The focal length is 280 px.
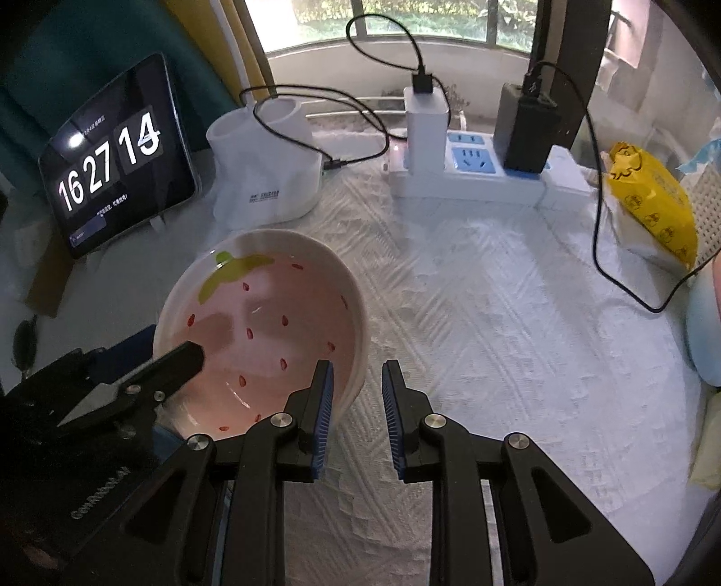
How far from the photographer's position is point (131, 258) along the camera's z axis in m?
0.231

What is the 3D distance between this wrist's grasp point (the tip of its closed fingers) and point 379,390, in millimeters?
38

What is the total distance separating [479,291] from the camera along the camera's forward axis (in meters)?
0.175

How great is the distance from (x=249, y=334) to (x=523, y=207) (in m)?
0.238

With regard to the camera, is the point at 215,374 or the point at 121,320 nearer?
the point at 215,374

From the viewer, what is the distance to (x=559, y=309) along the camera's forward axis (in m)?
0.160

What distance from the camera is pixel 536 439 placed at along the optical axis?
0.421ft

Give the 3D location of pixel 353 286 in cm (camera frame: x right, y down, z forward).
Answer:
(-0.2, -0.3, 12.3)

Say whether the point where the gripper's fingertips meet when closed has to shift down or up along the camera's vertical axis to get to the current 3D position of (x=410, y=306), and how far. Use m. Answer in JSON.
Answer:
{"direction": "up", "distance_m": 0.029}

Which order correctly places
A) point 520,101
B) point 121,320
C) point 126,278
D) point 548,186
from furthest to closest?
point 126,278 → point 121,320 → point 548,186 → point 520,101

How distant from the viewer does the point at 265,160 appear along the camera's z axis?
20.4 centimetres

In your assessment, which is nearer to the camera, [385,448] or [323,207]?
[385,448]

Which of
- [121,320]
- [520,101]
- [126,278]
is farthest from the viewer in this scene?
[126,278]

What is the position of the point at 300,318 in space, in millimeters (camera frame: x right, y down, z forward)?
(-35, 15, 172)

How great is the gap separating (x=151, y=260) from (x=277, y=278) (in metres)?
0.173

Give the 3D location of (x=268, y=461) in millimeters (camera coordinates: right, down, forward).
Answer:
(-23, 43, 60)

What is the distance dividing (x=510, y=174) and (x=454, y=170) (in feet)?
0.159

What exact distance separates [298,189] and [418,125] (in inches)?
4.52

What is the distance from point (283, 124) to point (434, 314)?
0.594 feet

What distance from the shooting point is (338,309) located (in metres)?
0.146

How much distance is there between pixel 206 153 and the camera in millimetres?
276

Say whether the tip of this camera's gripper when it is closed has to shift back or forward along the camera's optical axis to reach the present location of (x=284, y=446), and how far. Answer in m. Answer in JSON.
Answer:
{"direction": "back", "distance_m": 0.060}

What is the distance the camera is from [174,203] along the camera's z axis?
0.232m

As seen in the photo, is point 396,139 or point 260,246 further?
point 396,139

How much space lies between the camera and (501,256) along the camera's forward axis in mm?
184

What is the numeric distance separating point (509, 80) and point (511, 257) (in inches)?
63.83

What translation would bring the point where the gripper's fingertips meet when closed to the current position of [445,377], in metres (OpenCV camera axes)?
(0.052, 0.013, 0.026)
